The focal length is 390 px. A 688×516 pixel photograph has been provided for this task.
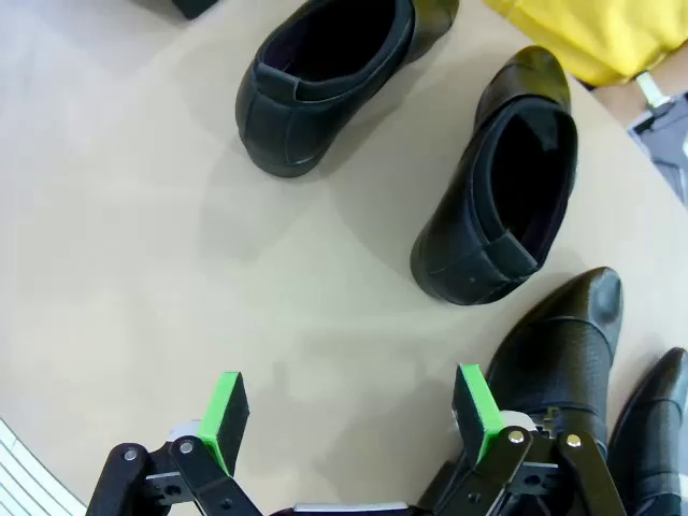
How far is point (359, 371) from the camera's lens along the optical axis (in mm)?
259

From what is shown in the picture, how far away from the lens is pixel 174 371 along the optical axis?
240mm

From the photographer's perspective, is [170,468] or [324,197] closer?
[170,468]

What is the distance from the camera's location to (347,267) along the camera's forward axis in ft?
0.881

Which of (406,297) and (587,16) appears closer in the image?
(406,297)

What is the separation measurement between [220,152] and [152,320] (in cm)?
13.0

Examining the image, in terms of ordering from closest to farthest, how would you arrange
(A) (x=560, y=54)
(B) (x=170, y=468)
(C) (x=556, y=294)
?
1. (B) (x=170, y=468)
2. (C) (x=556, y=294)
3. (A) (x=560, y=54)

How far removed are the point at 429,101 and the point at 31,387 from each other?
39.3 centimetres

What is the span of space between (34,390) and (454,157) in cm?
37.7

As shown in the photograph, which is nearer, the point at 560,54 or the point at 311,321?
the point at 311,321

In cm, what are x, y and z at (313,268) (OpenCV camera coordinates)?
(-2.0, 0.1, 26.5)

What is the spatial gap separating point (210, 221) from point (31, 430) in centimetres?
22.2

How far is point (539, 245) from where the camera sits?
19.9 cm

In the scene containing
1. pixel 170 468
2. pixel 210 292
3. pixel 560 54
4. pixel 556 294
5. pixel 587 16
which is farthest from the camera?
pixel 560 54

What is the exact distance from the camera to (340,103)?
20.2 centimetres

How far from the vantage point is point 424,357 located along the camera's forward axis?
267mm

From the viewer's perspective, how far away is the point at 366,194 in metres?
0.279

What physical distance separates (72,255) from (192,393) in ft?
0.446

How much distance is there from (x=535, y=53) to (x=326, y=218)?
249 millimetres

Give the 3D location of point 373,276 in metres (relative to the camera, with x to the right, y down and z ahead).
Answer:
(0.021, 0.007, 0.270)

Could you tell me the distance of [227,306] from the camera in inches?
9.94

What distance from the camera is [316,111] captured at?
198 millimetres

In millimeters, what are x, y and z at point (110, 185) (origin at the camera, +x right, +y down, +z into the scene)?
(-173, -60, 251)
